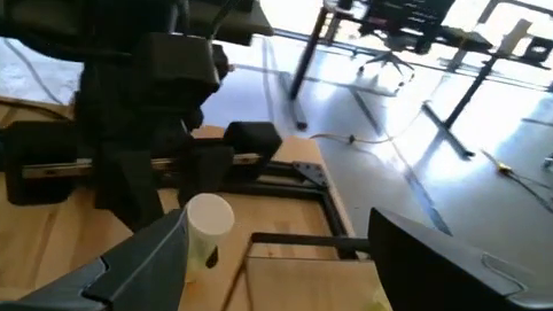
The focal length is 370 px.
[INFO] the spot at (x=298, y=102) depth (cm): 287.2
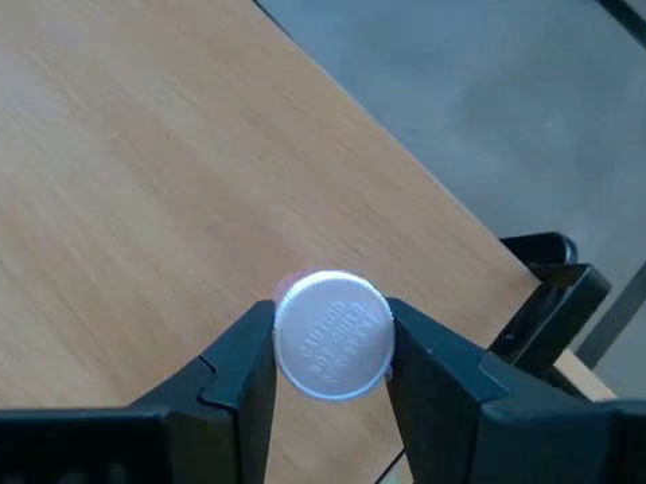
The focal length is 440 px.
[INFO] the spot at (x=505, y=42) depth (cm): 132.6
